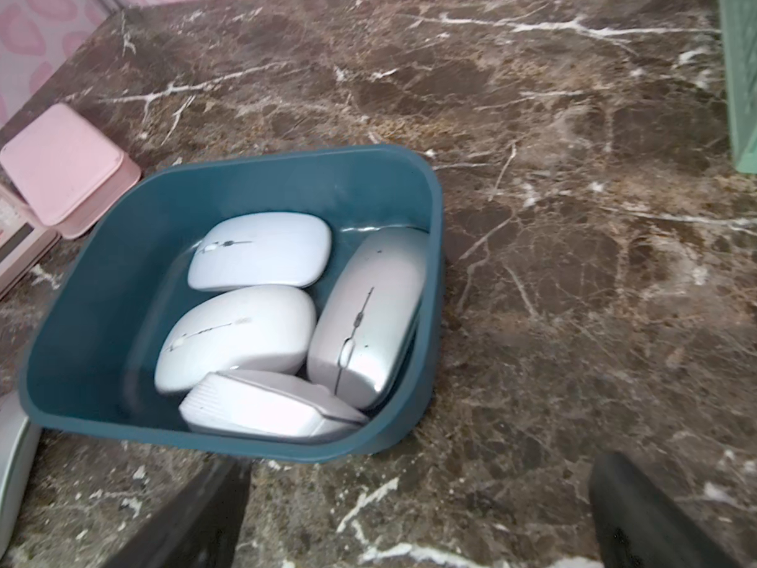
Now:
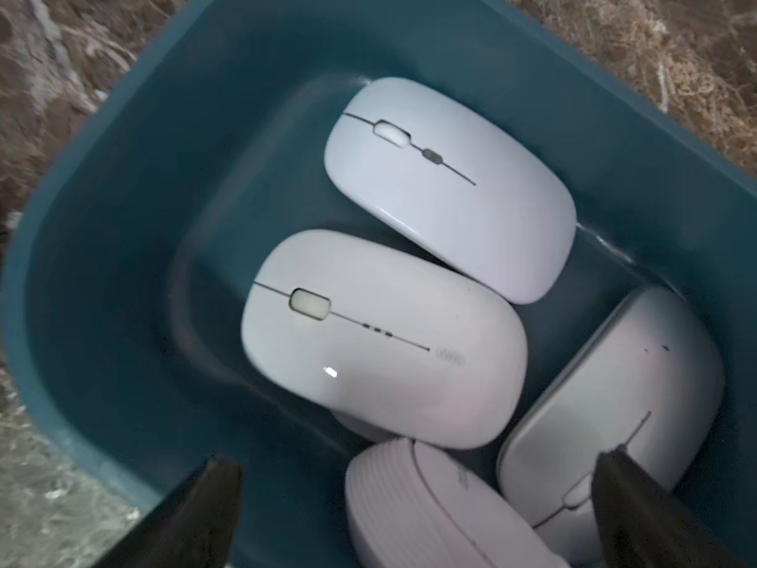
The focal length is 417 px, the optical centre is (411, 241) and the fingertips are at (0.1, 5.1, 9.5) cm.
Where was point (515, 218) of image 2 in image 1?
[279, 243]
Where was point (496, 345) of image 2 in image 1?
[276, 304]
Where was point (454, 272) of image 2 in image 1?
[252, 286]
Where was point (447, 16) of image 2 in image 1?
[219, 182]
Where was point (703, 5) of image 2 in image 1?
[385, 93]
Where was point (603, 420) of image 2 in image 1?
[349, 307]
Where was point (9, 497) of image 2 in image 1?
[59, 548]
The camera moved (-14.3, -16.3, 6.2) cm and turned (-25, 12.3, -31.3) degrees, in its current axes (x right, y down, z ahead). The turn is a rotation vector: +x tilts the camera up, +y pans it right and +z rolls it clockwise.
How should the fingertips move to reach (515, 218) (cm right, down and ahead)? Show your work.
Same point in image 1: (279, 243)
Lens distortion: small
Without the rotation = (279, 243) rotated by (25, -12.3, 31.3) degrees = (227, -73)
Disparity in y = -73 − 218 = -291 px
Pixels from centre = -73 − 241 = -314 px
Depth = (focal length × move down − pixels from centre × move ahead) ÷ disparity = (417 × (-16.3) − (-314) × 6.2) ÷ (-291) = (-6797.1 − (-1946.8)) ÷ (-291) = -4850.3 ÷ (-291) = 16.7 cm
Right of the camera = (x − centre x) × depth ÷ focal length = (515 − 411) × 16.7 ÷ 417 = 4.2 cm
Down from the camera = (y − centre y) × depth ÷ focal length = (218 − 241) × 16.7 ÷ 417 = -0.9 cm
From the fingertips = (right, down, depth) − fingertips = (4.2, -0.9, 16.7) − (0.1, 5.1, 9.5) = (4.1, -6.0, 7.2) cm
Is that point where the fingertips would close? no
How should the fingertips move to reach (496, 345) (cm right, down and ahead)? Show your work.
Same point in image 1: (276, 304)
Lens distortion: small
Without the rotation = (276, 304) rotated by (25, -12.3, 31.3) degrees = (195, -1)
Disparity in y = -1 − 345 = -346 px
Pixels from centre = -1 − 241 = -242 px
Depth = (focal length × move down − pixels from centre × move ahead) ÷ disparity = (417 × (-16.3) − (-242) × 6.2) ÷ (-346) = (-6797.1 − (-1500.4)) ÷ (-346) = -5296.7 ÷ (-346) = 15.3 cm
Right of the camera ≈ 3.1 cm
Down from the camera ≈ 3.5 cm
From the fingertips = (right, down, depth) − fingertips = (3.1, 3.5, 15.3) − (0.1, 5.1, 9.5) = (3.0, -1.6, 5.8) cm
Is that point where the fingertips would close? no
